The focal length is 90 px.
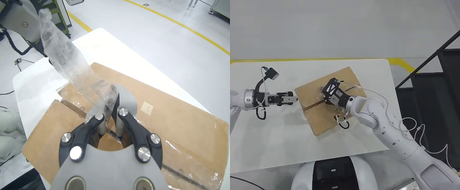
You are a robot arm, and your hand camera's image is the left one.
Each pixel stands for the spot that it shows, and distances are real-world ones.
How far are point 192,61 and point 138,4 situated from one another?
6.277ft

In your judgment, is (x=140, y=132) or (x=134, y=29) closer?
(x=140, y=132)

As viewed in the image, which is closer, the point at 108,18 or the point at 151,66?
the point at 151,66

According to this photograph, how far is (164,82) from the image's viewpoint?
389mm

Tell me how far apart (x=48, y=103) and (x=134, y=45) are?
1.454 m

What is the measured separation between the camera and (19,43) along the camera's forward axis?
1391 mm

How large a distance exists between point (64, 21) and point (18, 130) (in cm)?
152.3

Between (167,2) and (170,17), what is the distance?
33.10 inches

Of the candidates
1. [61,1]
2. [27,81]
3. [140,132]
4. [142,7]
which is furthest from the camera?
[142,7]

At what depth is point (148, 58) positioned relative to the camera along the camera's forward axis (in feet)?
4.217

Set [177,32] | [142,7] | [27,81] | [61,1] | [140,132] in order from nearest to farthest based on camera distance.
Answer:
[140,132] < [27,81] < [61,1] < [177,32] < [142,7]

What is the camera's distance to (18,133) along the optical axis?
0.572 m

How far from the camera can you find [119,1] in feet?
6.657

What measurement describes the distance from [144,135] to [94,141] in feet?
0.139

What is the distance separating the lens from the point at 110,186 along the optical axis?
0.147ft

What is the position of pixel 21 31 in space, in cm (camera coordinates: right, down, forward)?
(-14.7, -9.9, 11.8)

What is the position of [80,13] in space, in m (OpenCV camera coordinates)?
(-0.771, -1.781, 1.785)

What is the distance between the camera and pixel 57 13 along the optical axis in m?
1.166

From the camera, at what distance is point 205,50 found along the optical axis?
135.9 centimetres

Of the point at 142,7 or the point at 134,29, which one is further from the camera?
the point at 142,7

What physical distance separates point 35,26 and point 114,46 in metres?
0.402

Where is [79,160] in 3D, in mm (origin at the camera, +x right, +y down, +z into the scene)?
(-22, 39, 52)

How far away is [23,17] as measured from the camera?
106 millimetres
